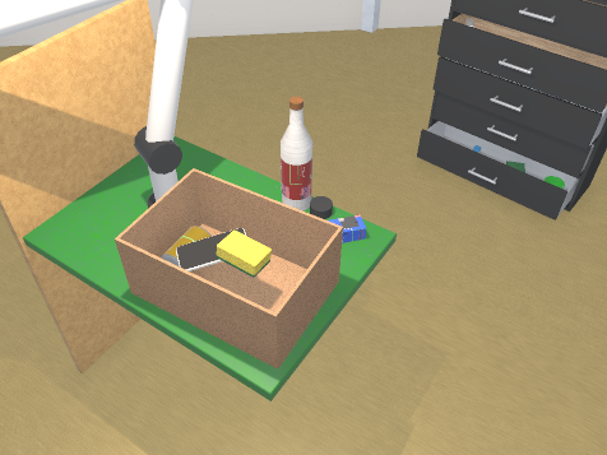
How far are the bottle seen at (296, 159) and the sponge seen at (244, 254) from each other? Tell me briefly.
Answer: Approximately 0.29 m.
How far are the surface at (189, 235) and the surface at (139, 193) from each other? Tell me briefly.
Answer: Approximately 0.30 m.
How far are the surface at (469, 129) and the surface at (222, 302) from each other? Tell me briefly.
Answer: Approximately 1.67 m.
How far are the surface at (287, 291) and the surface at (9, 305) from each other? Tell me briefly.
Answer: Approximately 1.23 m.
